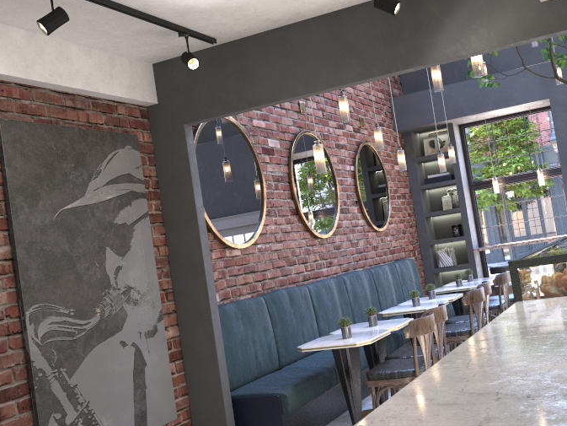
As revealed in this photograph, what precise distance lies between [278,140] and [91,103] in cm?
271

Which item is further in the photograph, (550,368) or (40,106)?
(40,106)

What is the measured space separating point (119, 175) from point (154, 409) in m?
1.60

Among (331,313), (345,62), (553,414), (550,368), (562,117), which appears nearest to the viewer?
(553,414)

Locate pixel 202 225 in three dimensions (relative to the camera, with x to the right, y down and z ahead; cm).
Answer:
(-59, 9, 551)

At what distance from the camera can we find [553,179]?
1067cm

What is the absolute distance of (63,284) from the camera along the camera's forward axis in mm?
4559

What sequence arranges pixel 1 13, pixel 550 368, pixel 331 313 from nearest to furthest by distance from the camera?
pixel 550 368 → pixel 1 13 → pixel 331 313

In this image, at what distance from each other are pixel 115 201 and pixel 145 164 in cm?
53

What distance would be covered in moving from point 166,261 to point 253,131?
6.46 ft

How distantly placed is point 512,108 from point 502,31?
622 cm

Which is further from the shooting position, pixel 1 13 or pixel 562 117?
pixel 562 117

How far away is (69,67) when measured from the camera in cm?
483

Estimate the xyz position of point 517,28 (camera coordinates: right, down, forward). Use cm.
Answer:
(141, -111, 441)

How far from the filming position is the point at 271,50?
5172mm

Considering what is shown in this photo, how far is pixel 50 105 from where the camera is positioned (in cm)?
477

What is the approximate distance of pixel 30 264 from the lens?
436 cm

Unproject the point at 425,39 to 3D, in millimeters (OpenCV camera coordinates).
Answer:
(897, -1100, 4676)

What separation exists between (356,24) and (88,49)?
1.78m

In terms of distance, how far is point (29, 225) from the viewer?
440 cm

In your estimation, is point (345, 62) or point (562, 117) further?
point (562, 117)

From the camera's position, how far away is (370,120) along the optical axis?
397 inches

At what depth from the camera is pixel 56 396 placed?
4376mm
